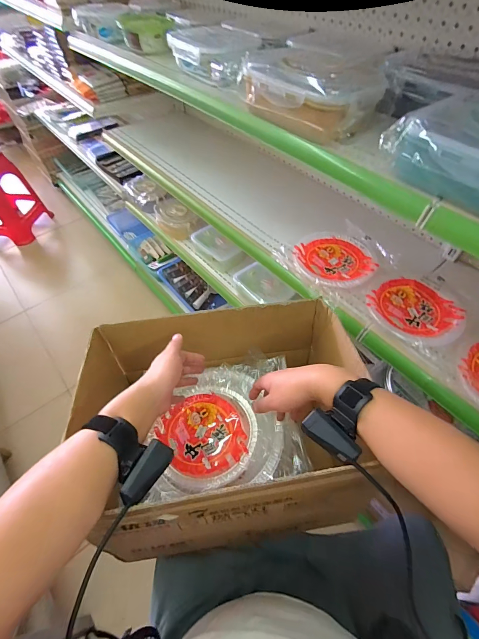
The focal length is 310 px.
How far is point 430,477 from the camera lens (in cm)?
32.0

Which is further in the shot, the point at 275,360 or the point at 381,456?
the point at 275,360

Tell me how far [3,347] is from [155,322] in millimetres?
1683

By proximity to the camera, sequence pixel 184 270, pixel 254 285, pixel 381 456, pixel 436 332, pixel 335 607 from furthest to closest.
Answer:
1. pixel 184 270
2. pixel 254 285
3. pixel 436 332
4. pixel 335 607
5. pixel 381 456

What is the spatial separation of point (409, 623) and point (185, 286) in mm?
1346

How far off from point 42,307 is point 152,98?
1.362 metres

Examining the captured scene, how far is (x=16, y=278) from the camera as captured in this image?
2407mm

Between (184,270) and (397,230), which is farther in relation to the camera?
(184,270)

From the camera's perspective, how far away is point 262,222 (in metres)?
0.861

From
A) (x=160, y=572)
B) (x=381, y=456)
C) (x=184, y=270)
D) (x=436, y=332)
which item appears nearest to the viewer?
(x=381, y=456)

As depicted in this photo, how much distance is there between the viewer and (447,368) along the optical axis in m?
0.581

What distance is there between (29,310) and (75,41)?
1460 mm

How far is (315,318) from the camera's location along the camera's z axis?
0.615 m

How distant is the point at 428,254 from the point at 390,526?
662 millimetres

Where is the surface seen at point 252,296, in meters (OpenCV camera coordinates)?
(0.042, -0.075, 1.011)

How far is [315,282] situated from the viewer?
680mm

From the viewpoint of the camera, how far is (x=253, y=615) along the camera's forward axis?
40.2 centimetres

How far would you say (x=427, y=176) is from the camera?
0.393 m

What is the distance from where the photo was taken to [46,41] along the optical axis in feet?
4.770

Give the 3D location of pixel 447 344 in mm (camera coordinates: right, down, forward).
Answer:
(400, 47, 594)

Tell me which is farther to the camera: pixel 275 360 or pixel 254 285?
pixel 254 285

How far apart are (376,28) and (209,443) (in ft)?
3.056

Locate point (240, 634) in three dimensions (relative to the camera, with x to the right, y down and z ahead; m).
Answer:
(0.001, 0.376, 0.370)
